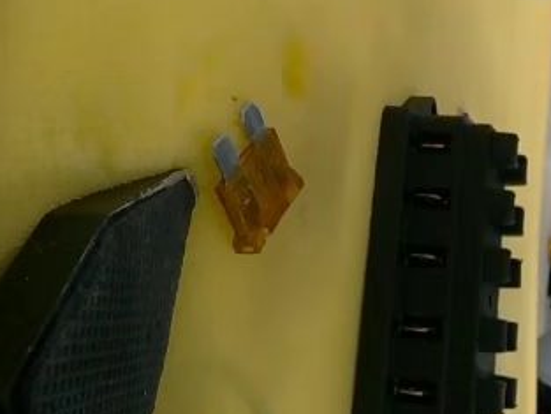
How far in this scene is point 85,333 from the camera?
70 mm

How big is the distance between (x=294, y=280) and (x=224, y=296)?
26 millimetres

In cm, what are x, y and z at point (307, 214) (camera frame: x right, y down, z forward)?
(0.7, 0.1, 14.2)

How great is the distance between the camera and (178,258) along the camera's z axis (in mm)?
95

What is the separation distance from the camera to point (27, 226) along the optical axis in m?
0.075

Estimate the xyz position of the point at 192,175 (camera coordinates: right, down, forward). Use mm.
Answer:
(-12, -5, 104)

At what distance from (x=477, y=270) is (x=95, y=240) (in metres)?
0.118

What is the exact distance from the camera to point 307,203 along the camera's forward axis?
0.142m

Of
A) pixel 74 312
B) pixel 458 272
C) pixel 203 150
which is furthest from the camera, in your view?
pixel 458 272

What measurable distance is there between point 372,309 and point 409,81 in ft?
0.222

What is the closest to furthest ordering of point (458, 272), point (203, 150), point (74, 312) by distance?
1. point (74, 312)
2. point (203, 150)
3. point (458, 272)

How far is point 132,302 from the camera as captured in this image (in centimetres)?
8.0

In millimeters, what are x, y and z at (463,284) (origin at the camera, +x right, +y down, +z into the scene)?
(47, 19, 170)

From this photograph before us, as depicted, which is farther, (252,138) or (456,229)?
(456,229)

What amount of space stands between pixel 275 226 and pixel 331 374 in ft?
0.173

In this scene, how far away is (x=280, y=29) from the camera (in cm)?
12.6

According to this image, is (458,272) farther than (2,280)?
Yes

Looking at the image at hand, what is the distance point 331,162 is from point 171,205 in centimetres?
6.5

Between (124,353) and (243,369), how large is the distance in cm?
4.6

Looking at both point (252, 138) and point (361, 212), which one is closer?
point (252, 138)

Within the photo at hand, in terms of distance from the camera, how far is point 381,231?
17.6cm

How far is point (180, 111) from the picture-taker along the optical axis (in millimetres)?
103

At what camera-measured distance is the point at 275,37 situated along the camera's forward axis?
0.409ft
